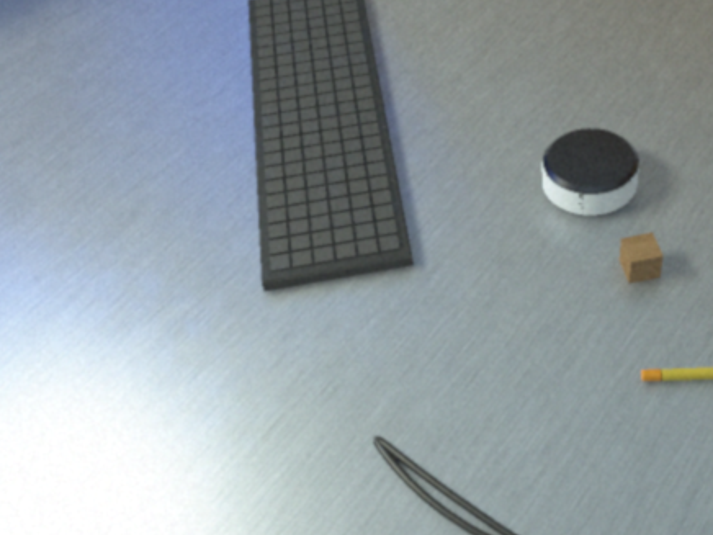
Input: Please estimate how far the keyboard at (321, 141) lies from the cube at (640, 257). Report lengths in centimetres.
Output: 33.4 cm
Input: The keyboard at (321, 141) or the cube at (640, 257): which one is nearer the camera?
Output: the cube
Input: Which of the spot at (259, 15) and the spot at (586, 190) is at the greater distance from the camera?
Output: the spot at (259, 15)
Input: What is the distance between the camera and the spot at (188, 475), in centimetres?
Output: 72.9 cm
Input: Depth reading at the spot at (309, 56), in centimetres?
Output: 102.2 cm
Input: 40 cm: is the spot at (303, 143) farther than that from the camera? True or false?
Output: true
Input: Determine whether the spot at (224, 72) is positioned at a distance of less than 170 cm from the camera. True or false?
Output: true
